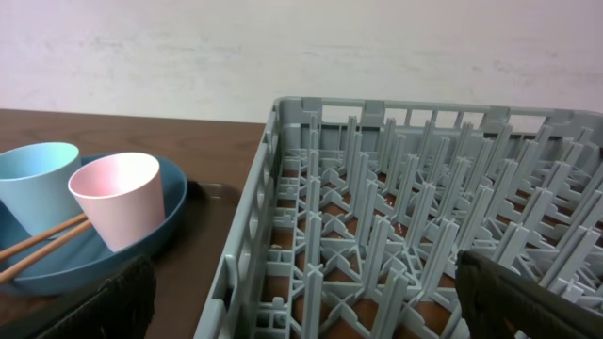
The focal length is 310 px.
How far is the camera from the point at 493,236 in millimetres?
344

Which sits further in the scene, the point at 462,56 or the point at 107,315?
the point at 462,56

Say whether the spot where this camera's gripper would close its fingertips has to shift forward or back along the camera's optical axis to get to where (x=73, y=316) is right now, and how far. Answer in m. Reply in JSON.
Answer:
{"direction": "back", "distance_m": 0.031}

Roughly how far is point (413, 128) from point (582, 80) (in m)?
0.356

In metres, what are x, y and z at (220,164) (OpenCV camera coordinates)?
(-0.123, -0.006, 0.479)

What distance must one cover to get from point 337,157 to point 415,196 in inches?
5.09

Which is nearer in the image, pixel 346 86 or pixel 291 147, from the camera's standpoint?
pixel 291 147

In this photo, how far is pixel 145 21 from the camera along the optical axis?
53.6 centimetres

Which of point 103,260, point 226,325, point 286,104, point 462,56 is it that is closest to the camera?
point 226,325

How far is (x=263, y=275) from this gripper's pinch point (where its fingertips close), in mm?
200

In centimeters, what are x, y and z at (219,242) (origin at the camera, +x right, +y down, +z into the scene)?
(-8.7, 8.1, 33.3)

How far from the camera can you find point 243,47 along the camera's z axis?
54.6 centimetres

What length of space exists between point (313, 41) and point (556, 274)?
45.8 cm

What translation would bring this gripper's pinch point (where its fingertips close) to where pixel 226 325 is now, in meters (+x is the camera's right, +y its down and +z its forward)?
(-0.040, 0.054, 0.077)

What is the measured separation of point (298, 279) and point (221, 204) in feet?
0.504

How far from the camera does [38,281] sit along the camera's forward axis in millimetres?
230

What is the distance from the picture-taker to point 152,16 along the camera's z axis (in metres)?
0.532

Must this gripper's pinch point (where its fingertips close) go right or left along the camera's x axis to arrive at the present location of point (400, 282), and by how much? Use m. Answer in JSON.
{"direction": "right", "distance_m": 0.065}

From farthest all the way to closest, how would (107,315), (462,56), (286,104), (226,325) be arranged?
1. (462,56)
2. (286,104)
3. (226,325)
4. (107,315)

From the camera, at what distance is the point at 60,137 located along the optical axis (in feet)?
1.776

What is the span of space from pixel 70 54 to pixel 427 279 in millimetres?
705

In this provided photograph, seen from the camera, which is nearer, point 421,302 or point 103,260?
point 103,260

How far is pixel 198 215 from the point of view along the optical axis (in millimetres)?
371

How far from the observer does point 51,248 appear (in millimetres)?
258

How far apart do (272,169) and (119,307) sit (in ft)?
0.933

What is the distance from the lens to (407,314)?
0.810 feet

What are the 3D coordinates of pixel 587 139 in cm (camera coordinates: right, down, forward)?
(42.1, -4.1, 44.1)
